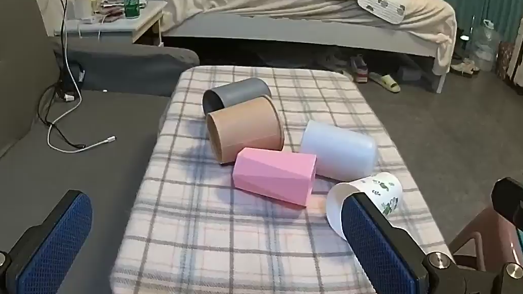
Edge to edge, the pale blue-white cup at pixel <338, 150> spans 7 centimetres.
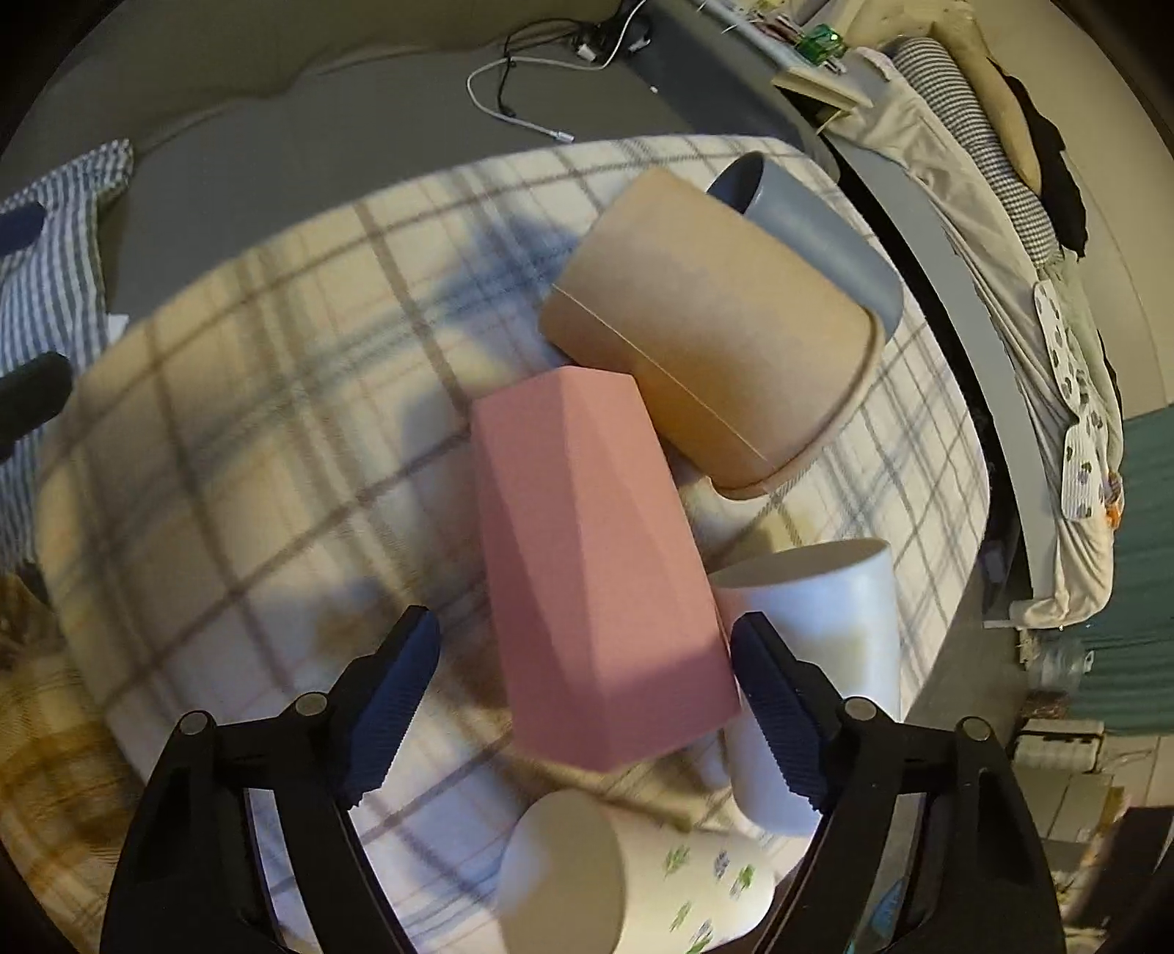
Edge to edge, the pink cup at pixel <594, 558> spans 5 centimetres.
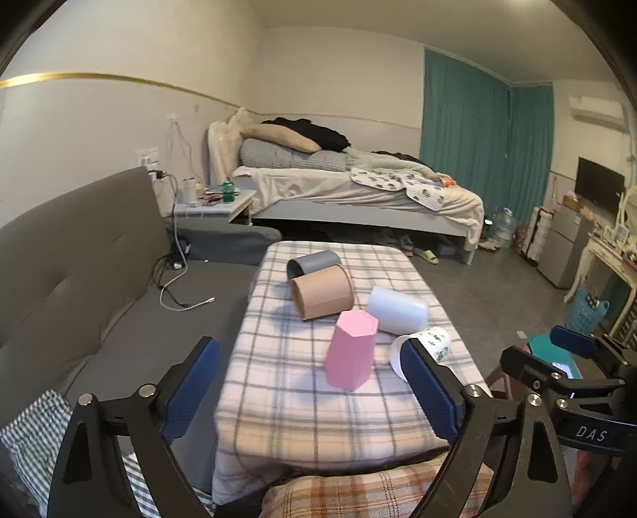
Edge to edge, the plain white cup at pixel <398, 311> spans 7 centimetres.
